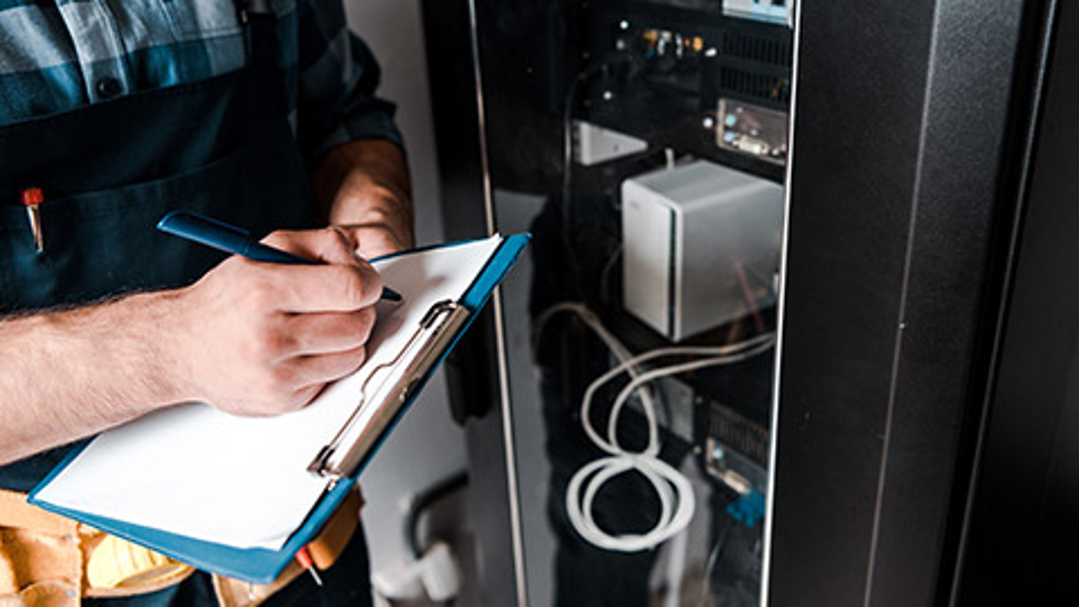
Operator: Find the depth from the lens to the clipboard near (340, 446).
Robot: 75.4 centimeters
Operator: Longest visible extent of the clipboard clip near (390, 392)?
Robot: 11.5 centimeters
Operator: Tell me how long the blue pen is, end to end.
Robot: 12.9 centimeters
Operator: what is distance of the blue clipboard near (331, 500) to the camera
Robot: 73.3 centimeters
